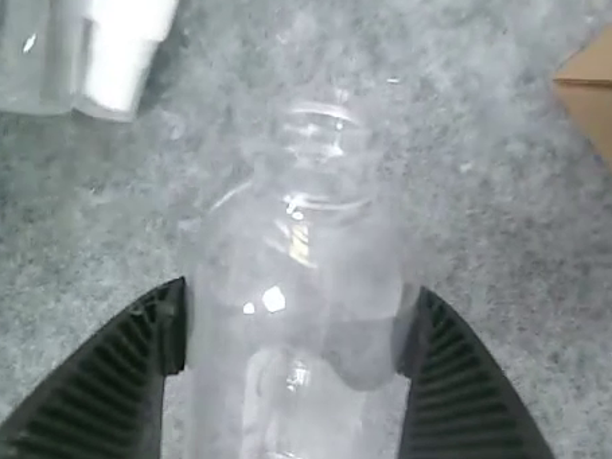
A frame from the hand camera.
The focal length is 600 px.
Q1. The surface at column 573, row 136 is how far from the camera? Round it. Answer in a sentence.
A1. The camera sees the surface at column 573, row 136 at a depth of 8 inches.

Q2. For this image, determine the depth of the surface at column 386, row 96. Round it. Answer in a sentence.
A2. The z-distance from the camera to the surface at column 386, row 96 is 7 inches.

Q3. depth of the surface at column 326, row 132
Round it. Answer in a sentence.
A3. Seen from the camera, the surface at column 326, row 132 lies at a depth of 7 inches.

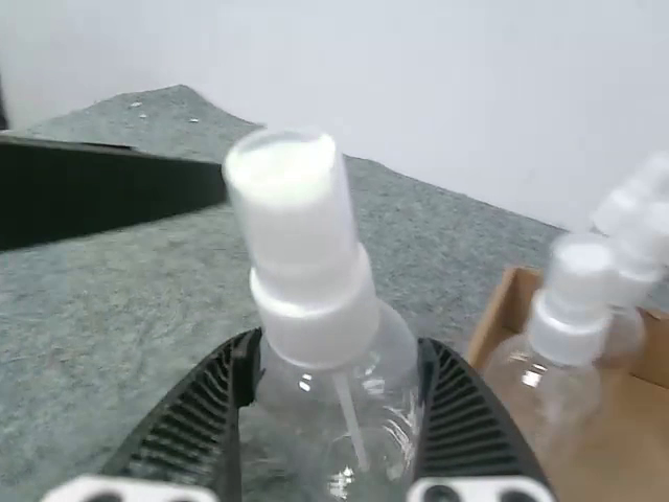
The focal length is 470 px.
Q4. The surface at column 65, row 441 is how far from the camera? Round it. Answer in a sentence.
A4. The camera sees the surface at column 65, row 441 at a depth of 9 inches.

Q5. For this image, determine the depth of the surface at column 393, row 136. Round it. Answer in a sentence.
A5. The z-distance from the camera to the surface at column 393, row 136 is 19 inches.

Q6. depth of the surface at column 276, row 66
Round it. Answer in a sentence.
A6. Seen from the camera, the surface at column 276, row 66 lies at a depth of 21 inches.

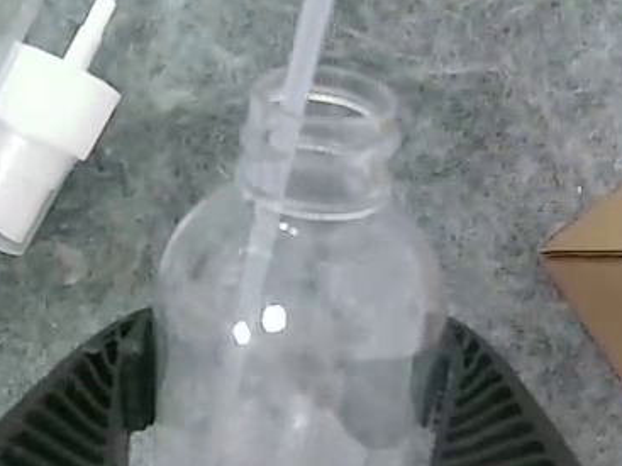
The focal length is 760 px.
Q7. The open bottle at column 300, row 248 is how far from the camera? Round it. Answer in a sentence.
A7. The camera sees the open bottle at column 300, row 248 at a depth of 5 inches.

Q8. For this image, determine the depth of the surface at column 338, row 446. Round it. Answer in a sentence.
A8. The z-distance from the camera to the surface at column 338, row 446 is 5 inches.

Q9. depth of the surface at column 5, row 380
Round it. Answer in a sentence.
A9. Seen from the camera, the surface at column 5, row 380 lies at a depth of 7 inches.

